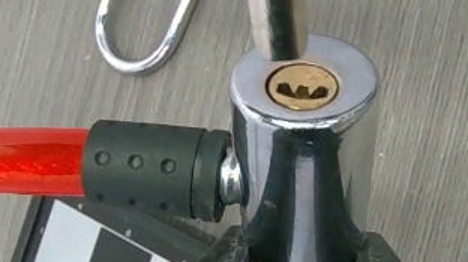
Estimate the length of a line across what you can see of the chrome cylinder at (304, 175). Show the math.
Physical size ≈ 2.2 cm
Opposite edges: (242, 175), (369, 175)
Size in pixels = 369 − 242 = 127 px
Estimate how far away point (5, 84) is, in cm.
39.0
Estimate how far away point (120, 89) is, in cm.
34.5
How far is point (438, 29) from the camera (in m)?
0.266
